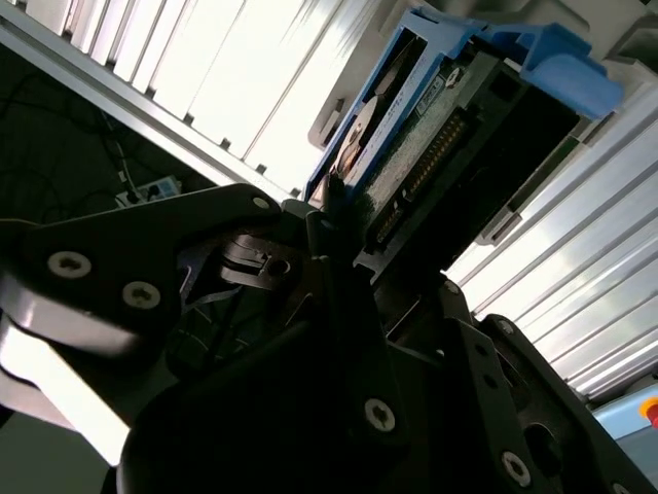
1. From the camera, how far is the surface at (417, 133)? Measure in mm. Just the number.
125
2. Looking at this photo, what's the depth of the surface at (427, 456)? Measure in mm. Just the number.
71
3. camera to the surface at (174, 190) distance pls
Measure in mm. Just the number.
1307
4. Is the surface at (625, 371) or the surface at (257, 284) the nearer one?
surface at (257, 284)
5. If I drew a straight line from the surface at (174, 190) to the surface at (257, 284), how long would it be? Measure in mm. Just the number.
1303
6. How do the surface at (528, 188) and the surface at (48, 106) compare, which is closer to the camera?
surface at (528, 188)
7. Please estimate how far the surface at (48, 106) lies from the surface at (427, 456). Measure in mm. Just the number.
1511
